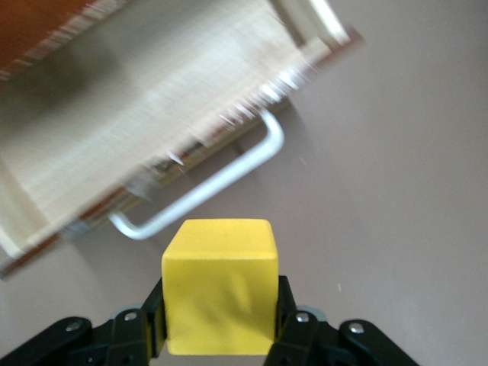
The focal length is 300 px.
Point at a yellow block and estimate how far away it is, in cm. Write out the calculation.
Location: (219, 262)
Edge pixels: (163, 286), (277, 286)
Size in pixels = 277 - 163 = 114 px
Actual size ≈ 5.0 cm
Depth = focal length * actual size / size in pixels = 300 * 5.0 / 114 = 13.2 cm
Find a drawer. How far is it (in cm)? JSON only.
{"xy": [110, 117], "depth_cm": 28.2}
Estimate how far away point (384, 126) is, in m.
0.407
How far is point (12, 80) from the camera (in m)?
0.273
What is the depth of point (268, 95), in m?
0.234
